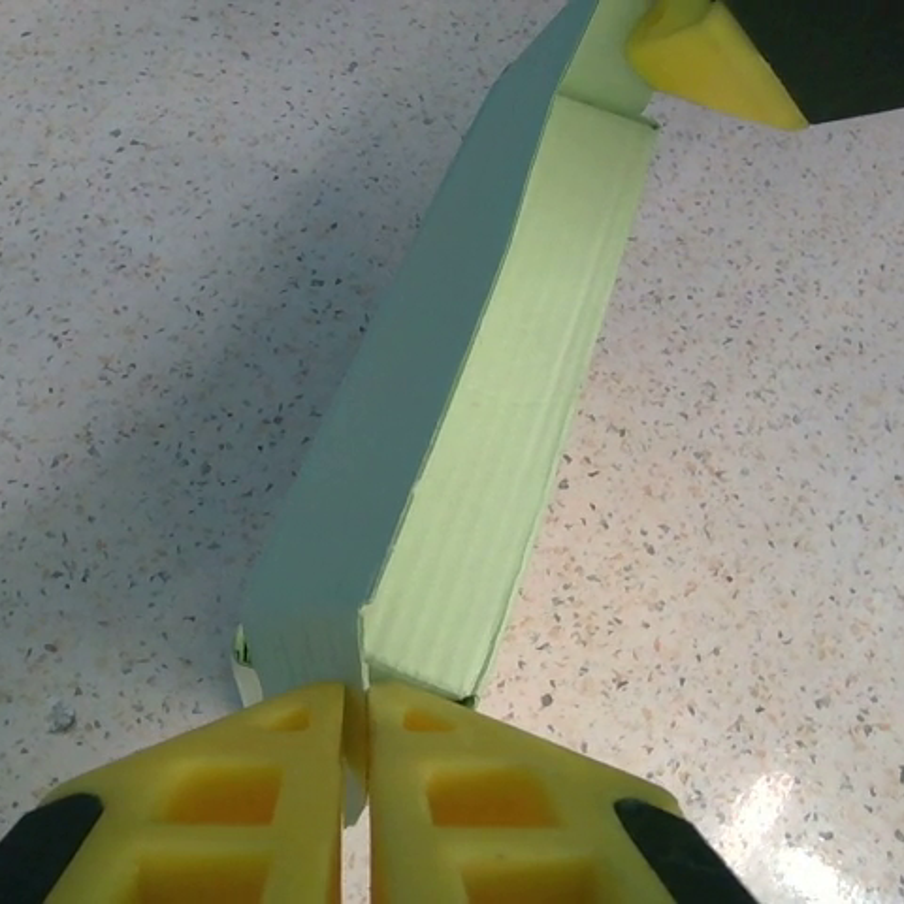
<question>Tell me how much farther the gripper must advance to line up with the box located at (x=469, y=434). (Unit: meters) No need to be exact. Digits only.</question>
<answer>0.05</answer>
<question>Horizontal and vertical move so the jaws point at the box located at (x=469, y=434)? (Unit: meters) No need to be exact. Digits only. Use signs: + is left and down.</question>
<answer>(-0.02, -0.01)</answer>
